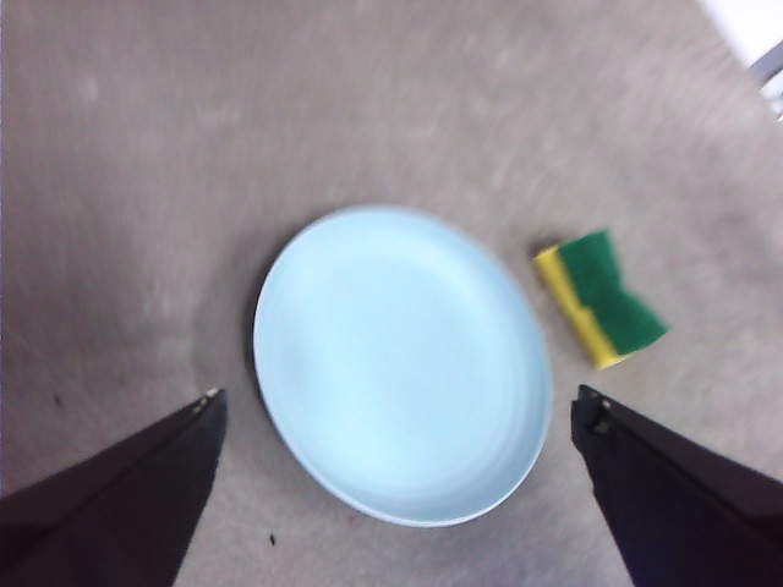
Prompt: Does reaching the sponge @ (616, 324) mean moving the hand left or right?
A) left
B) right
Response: B) right

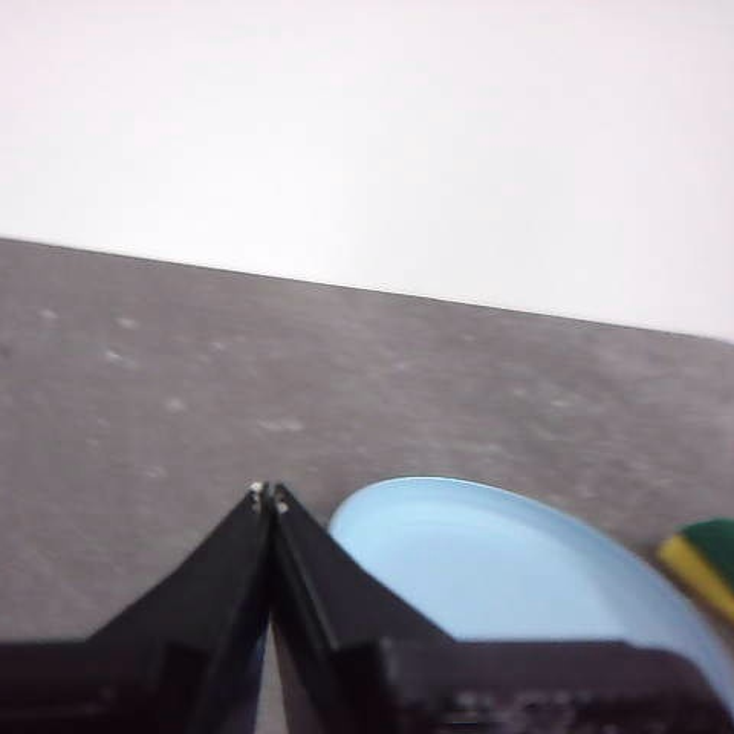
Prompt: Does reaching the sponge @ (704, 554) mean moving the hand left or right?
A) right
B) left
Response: A) right

